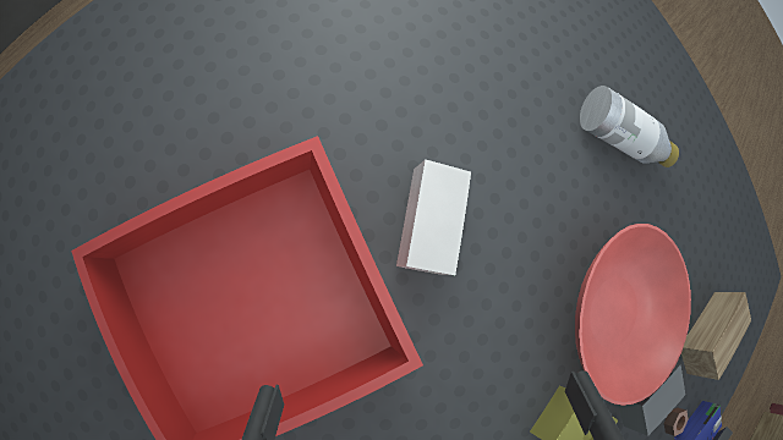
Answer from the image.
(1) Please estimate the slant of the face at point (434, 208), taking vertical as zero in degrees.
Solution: 90
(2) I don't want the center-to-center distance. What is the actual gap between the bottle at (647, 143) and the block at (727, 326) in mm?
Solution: 209
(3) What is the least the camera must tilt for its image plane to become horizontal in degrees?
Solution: 15
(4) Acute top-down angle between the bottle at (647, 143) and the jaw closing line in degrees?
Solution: 17
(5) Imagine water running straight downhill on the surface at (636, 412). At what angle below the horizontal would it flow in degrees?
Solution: 89
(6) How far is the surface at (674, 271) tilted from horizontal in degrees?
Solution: 59
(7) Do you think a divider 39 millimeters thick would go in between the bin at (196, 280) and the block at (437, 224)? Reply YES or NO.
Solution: NO
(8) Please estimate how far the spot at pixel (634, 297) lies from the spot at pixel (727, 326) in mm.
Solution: 157
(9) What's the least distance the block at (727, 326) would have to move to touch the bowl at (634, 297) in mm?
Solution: 60
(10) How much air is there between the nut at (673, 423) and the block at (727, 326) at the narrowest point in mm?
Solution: 47
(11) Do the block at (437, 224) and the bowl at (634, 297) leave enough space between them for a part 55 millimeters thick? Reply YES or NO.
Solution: YES
